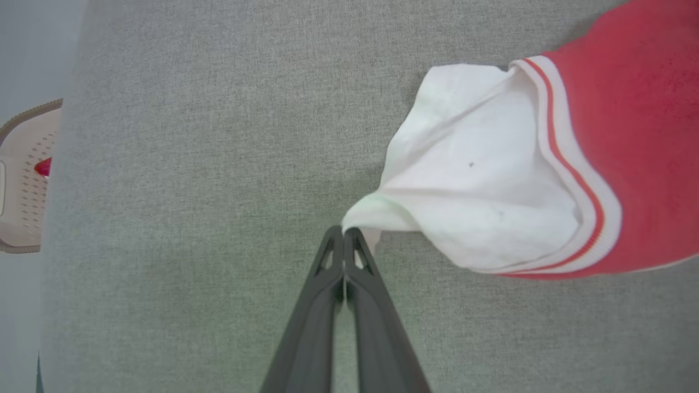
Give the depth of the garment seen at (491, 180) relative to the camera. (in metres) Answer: 0.126
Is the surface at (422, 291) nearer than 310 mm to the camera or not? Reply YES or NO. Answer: YES
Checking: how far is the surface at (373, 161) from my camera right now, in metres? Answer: 0.149
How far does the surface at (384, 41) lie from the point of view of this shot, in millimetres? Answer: 165
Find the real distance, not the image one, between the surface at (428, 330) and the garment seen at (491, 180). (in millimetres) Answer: 81
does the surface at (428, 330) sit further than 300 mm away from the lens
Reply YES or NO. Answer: NO
